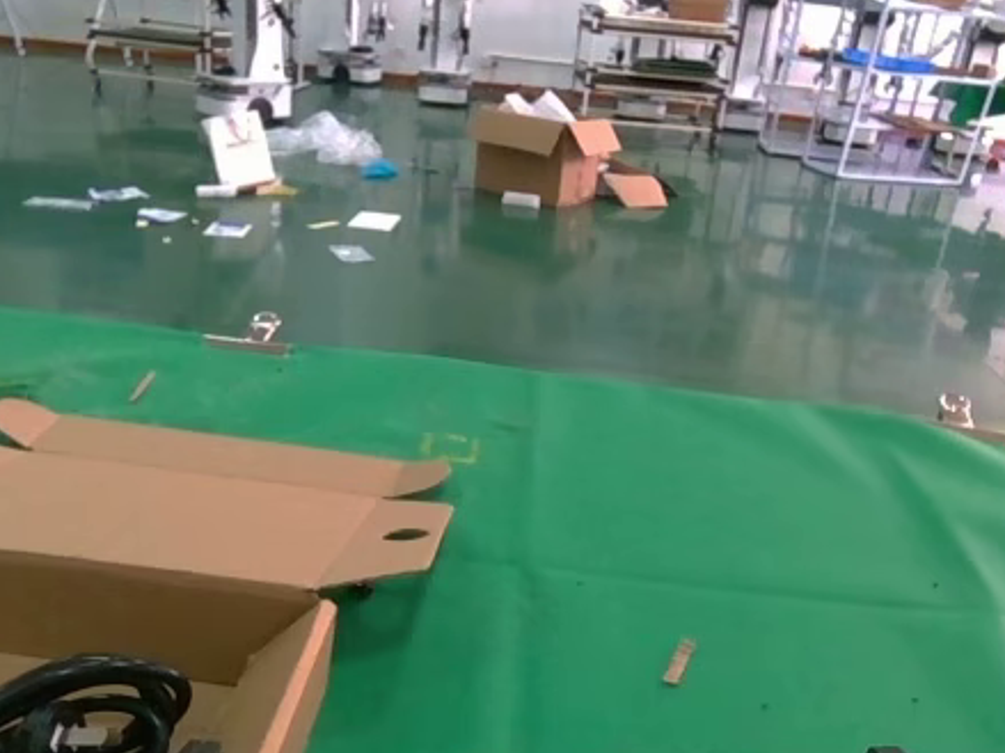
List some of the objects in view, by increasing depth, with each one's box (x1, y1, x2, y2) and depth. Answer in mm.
1. open cardboard box: [469, 92, 666, 208]; 4050 mm
2. white plastic bag: [268, 112, 382, 167]; 4689 mm

